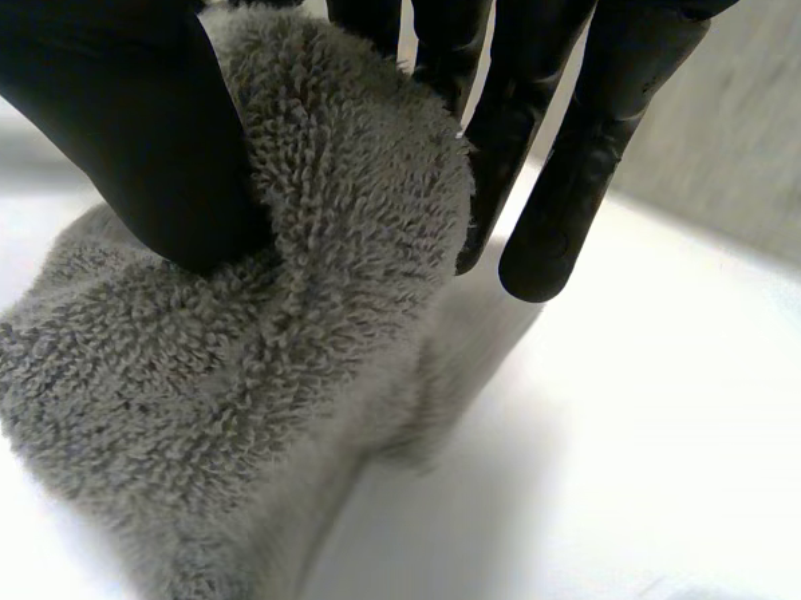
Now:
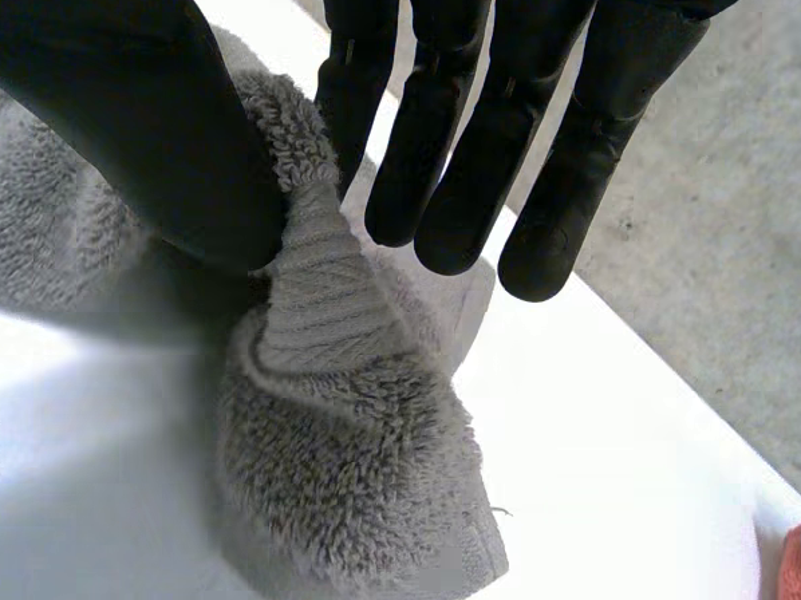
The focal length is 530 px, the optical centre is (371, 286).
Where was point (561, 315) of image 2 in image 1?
[790, 316]
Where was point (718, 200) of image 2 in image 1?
out of view
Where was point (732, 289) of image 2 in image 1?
out of view
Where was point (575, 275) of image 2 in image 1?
[759, 258]
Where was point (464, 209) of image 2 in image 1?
moved
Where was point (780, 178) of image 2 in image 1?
out of view
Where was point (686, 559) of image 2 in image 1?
out of view
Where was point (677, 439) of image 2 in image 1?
out of view
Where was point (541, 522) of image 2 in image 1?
out of view
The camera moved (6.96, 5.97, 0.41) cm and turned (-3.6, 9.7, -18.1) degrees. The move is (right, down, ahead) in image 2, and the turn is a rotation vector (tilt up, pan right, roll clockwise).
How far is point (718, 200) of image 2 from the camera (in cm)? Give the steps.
In image 1: out of view, so can't triangulate
Depth ≈ 52.9 cm
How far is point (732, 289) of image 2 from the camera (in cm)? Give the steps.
In image 1: out of view, so can't triangulate
Depth ≈ 53.2 cm
